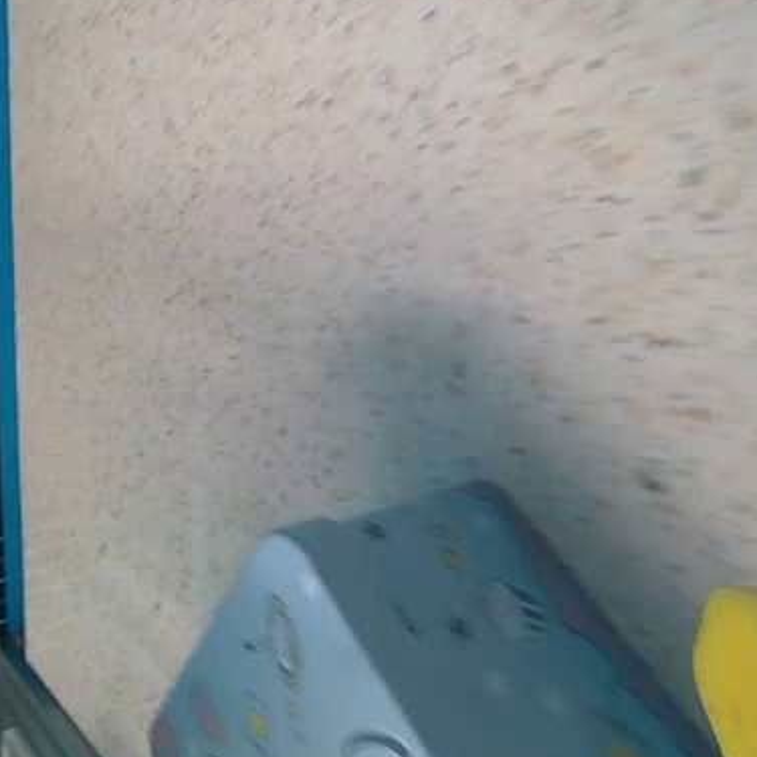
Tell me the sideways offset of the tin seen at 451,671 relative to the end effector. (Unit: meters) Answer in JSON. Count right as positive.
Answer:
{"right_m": 0.033}
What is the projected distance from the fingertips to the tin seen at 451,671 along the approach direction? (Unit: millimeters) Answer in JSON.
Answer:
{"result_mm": 54}
